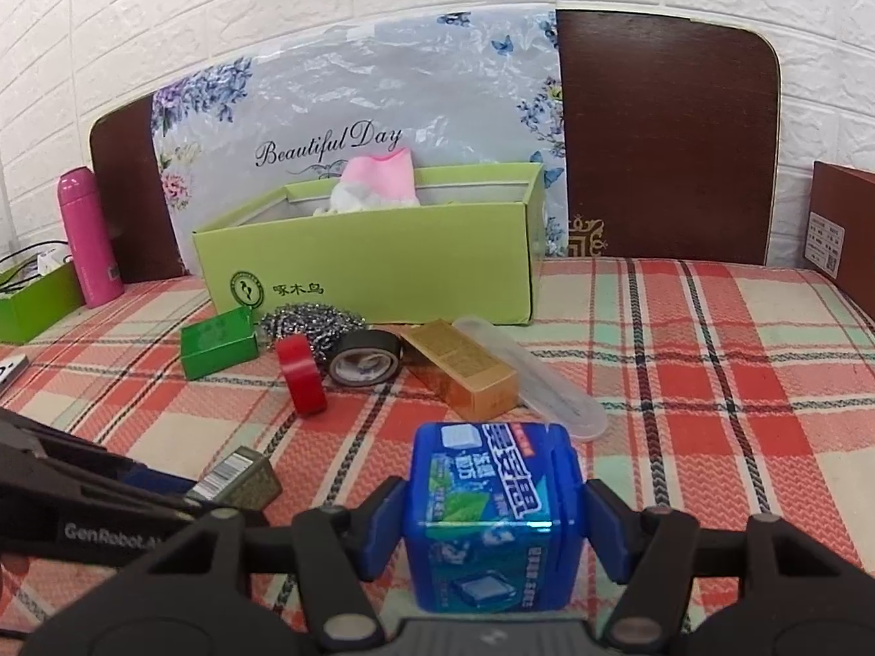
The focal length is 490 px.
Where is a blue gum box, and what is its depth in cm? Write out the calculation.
Location: (495, 515)
Edges: (403, 518), (586, 518)
Span in the image = 586 - 403 = 183 px
Actual span ≈ 4.6 cm
Depth = focal length * actual span / span in the image = 490 * 4.6 / 183 = 12.3 cm
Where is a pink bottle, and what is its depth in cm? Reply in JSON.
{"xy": [88, 239], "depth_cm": 47.4}
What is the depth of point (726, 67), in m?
0.351
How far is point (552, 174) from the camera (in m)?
0.435
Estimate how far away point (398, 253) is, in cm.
32.6
